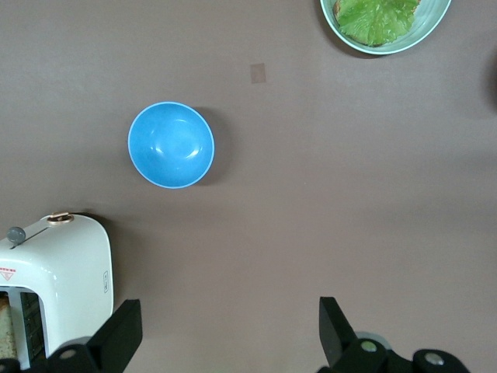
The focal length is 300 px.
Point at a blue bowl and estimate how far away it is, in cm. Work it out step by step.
Pixel: (169, 137)
Opposite edges: (171, 102), (171, 188)
Span in pixels = 188 - 102 = 86 px
Actual span ≈ 13.6 cm
Depth = focal length · actual span / span in pixels = 300 · 13.6 / 86 = 47.4 cm
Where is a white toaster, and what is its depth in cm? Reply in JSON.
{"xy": [56, 266], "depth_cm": 42.6}
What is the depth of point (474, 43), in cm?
47.8
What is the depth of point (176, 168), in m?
0.517
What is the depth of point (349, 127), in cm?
51.3
